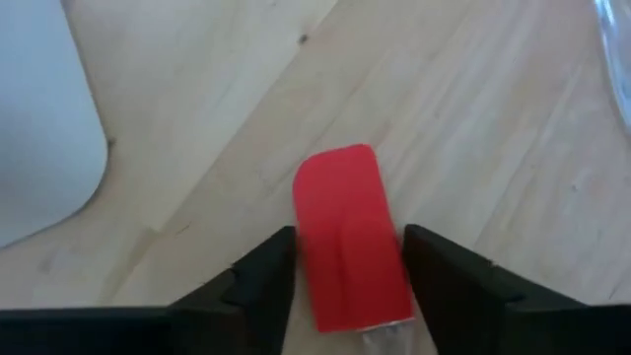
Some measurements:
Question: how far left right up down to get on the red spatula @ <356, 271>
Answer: 0.1 centimetres right / 0.0 centimetres down

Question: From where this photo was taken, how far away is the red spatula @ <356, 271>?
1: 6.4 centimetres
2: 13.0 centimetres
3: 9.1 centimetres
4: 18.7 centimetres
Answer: 3

